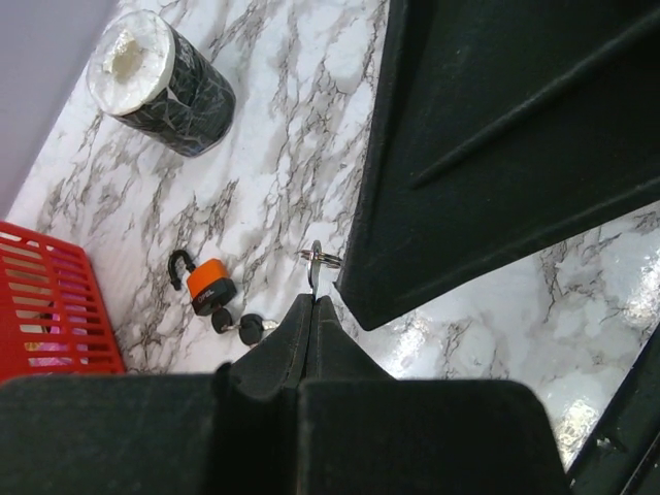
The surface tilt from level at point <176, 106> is 89°.
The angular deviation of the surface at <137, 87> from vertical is 84°.
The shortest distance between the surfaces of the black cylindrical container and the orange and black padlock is 108 millimeters.
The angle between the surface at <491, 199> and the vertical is 61°.
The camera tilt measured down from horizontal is 66°.
